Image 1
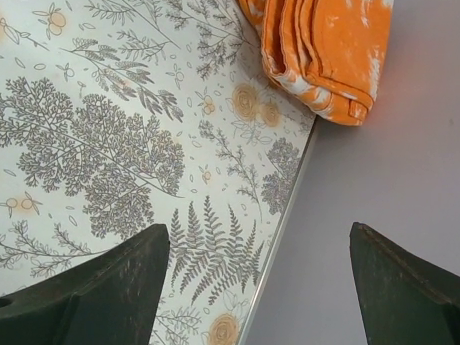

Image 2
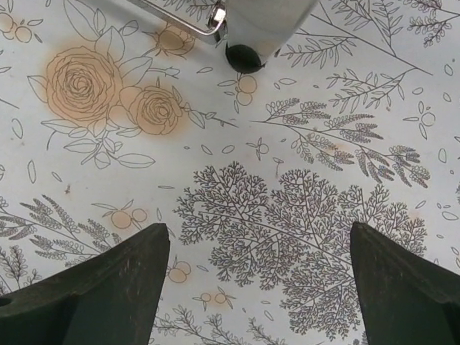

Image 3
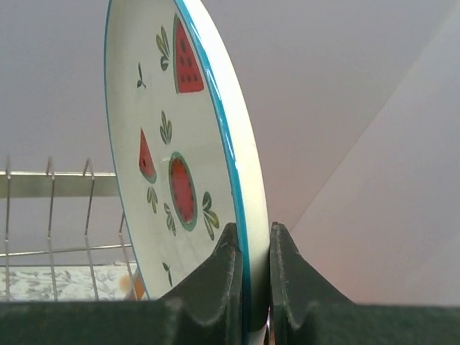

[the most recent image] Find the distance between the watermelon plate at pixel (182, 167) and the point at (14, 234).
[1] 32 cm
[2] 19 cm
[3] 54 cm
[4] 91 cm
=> 3
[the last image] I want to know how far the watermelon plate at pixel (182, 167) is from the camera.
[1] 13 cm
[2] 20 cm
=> 2
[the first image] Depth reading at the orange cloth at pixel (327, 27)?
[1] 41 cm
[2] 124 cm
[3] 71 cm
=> 1
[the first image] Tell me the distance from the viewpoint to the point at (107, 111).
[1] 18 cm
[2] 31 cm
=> 2
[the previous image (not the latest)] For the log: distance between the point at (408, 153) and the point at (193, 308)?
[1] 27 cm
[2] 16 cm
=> 2
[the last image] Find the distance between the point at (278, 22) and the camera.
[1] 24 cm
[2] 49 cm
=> 2
